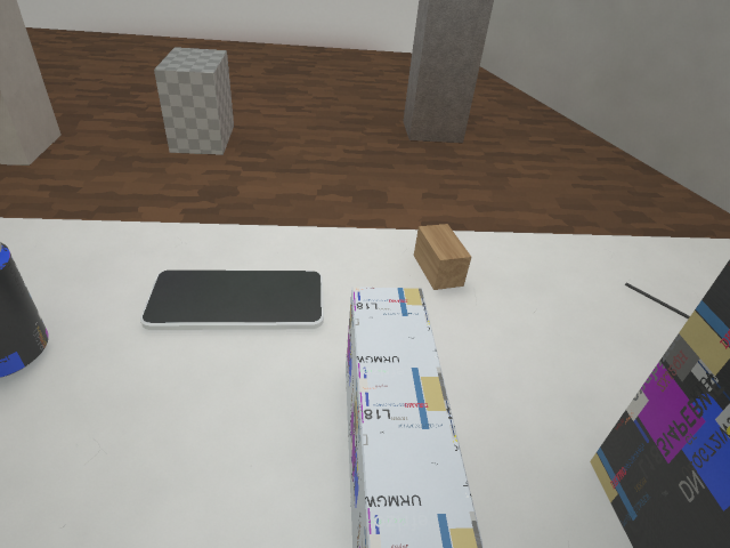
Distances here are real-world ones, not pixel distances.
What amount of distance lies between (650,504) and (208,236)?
1.480 feet

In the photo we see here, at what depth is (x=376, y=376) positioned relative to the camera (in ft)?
0.919

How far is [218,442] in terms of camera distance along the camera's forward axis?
1.099 ft

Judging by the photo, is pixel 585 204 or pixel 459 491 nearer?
pixel 459 491

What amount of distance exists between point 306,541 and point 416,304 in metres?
0.163

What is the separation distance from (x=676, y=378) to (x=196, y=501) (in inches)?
11.53

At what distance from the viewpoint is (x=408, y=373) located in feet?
0.930

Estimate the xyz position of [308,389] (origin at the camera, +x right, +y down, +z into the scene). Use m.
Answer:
(-0.044, 0.090, 0.376)

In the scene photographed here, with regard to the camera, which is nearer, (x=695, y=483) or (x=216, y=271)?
(x=695, y=483)

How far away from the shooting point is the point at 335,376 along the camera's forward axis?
1.274 feet

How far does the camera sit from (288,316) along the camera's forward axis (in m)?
0.425

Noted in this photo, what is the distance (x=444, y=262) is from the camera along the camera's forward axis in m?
0.461

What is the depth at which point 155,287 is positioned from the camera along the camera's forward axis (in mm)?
442

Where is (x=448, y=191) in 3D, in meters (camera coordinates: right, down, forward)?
(0.430, -0.424, 2.466)

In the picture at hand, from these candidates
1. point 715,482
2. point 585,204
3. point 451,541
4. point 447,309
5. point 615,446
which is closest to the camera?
point 451,541

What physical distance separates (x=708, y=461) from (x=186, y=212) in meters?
2.140

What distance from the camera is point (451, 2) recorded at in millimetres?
2469
